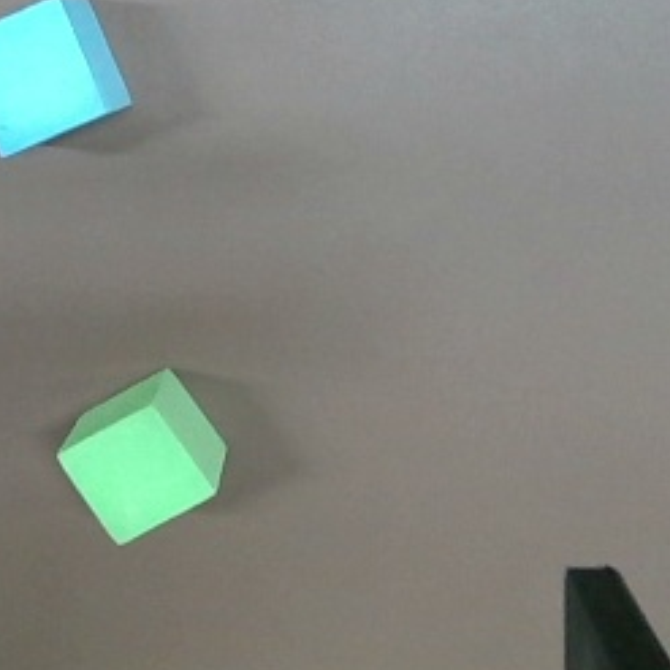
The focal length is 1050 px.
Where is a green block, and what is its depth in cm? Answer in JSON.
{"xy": [136, 454], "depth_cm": 53.2}
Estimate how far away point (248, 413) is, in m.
0.591
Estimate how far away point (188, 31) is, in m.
0.555
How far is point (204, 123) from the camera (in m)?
0.563
